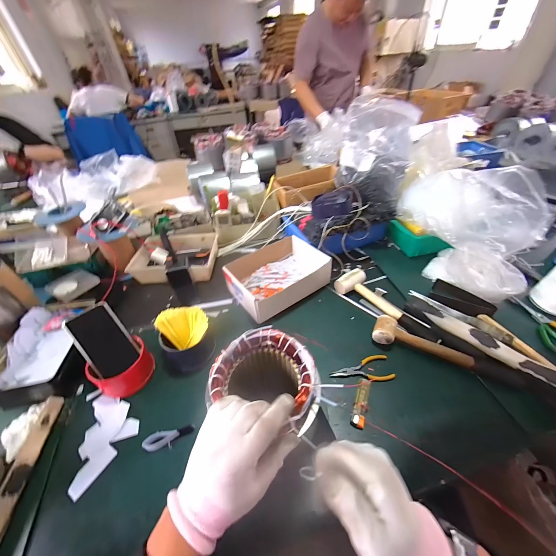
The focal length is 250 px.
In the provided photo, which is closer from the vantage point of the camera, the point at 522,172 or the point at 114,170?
the point at 522,172

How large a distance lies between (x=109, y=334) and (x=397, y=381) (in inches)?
23.23

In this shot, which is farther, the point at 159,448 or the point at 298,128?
the point at 298,128

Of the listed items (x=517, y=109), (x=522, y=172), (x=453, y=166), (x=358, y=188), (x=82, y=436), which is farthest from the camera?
(x=517, y=109)

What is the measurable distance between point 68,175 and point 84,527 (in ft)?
4.739

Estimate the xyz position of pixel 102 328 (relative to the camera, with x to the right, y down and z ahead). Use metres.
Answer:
(-0.357, 0.103, 0.502)

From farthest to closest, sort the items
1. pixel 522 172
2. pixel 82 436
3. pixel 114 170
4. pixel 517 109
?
pixel 517 109 → pixel 114 170 → pixel 522 172 → pixel 82 436

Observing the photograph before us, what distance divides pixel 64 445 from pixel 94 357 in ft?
0.478

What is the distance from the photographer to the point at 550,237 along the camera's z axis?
0.814 m

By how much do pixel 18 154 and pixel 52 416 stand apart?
1625mm

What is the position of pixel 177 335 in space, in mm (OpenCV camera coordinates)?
(-210, 119, 512)

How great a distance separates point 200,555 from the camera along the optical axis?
0.238 m

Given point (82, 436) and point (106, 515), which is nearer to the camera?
point (106, 515)

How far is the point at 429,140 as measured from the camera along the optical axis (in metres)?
0.912

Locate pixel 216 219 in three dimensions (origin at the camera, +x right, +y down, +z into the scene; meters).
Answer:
(-0.200, -0.190, 0.797)

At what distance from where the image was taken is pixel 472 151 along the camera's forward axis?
4.417 feet

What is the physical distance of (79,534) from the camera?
1.133ft

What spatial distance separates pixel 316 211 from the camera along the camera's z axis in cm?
74.4

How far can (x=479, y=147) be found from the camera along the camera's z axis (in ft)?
4.279

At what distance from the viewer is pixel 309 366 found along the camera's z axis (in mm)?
328

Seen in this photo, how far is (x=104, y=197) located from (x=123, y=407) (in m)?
1.041

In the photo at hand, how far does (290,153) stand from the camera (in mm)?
1434

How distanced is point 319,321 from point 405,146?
60.6 cm
